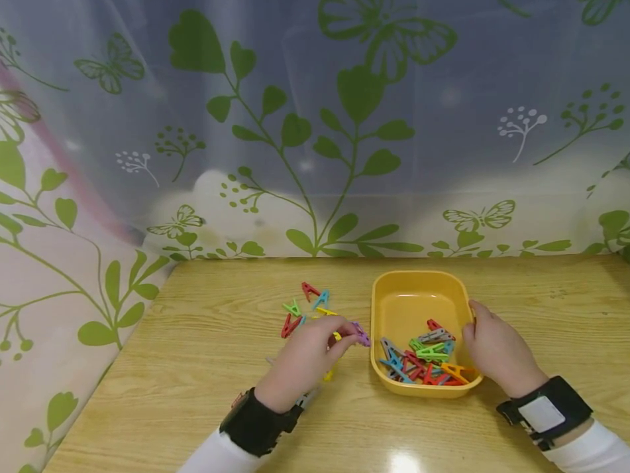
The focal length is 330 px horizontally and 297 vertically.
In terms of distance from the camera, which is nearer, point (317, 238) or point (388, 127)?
point (388, 127)

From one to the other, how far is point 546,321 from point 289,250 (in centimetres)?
50.9

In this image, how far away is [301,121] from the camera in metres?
0.507

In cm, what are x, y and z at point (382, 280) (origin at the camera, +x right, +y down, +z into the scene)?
(12.8, 9.2, 62.7)

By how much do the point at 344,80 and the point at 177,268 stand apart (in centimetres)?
64.2

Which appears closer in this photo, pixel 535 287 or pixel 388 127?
pixel 388 127

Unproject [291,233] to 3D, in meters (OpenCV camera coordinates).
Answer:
(-0.047, -0.006, 0.691)

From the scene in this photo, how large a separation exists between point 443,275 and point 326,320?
0.284m

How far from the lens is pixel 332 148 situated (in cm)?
52.9

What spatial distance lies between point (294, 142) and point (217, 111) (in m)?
0.127

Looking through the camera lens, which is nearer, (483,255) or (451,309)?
(451,309)

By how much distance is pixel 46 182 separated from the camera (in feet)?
1.878

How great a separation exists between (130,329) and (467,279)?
0.695 meters

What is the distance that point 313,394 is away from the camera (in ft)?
1.724

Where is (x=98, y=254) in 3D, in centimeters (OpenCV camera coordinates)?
(-37.4, 3.5, 59.3)

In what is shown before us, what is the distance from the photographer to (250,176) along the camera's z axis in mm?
600

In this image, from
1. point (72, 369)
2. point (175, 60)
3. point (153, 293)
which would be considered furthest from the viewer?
point (153, 293)

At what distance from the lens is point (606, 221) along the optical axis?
0.589m

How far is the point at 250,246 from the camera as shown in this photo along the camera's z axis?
759 mm

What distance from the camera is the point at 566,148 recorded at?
0.445 metres

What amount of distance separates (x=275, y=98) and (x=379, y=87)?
14.9 centimetres

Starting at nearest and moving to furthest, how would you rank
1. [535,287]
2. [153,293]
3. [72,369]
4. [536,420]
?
[536,420]
[72,369]
[535,287]
[153,293]

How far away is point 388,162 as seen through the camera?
52.3 cm
